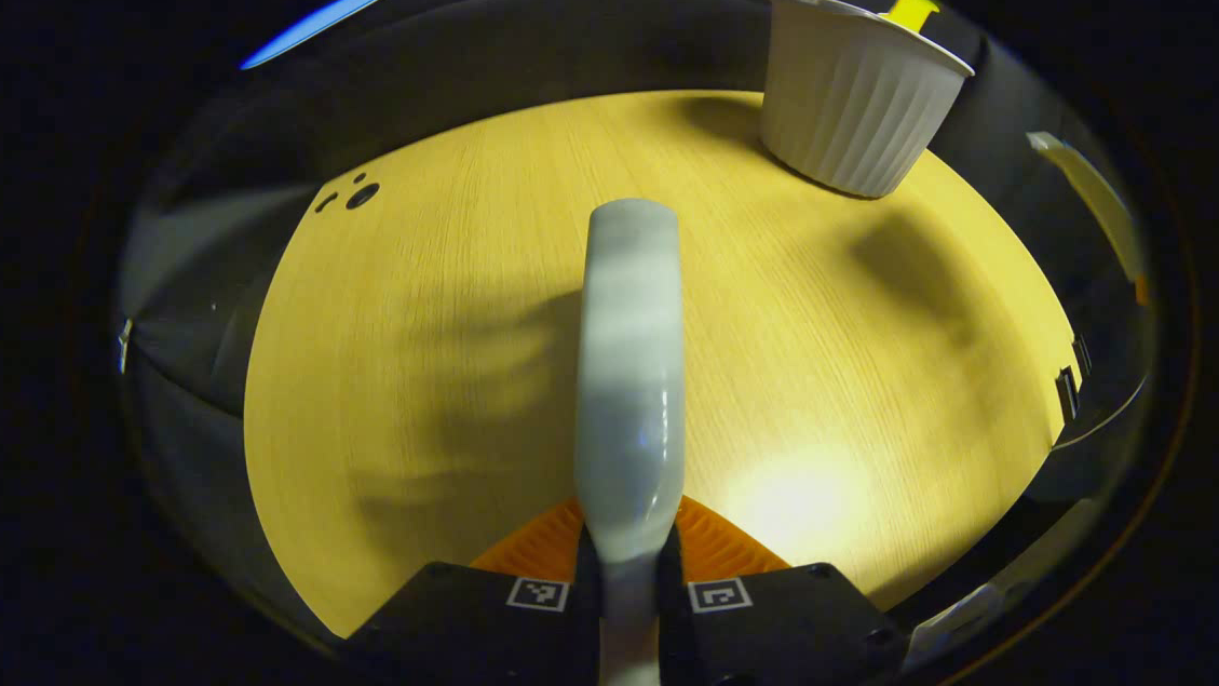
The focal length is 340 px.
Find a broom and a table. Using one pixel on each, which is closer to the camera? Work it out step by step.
Broom: pixel (631, 375), depth ~ 10.0 cm
Table: pixel (420, 299), depth ~ 22.6 cm
Depths: 10.0 < 22.6
Answer: broom
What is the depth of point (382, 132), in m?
0.289
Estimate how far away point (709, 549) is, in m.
0.086
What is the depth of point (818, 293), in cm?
21.3
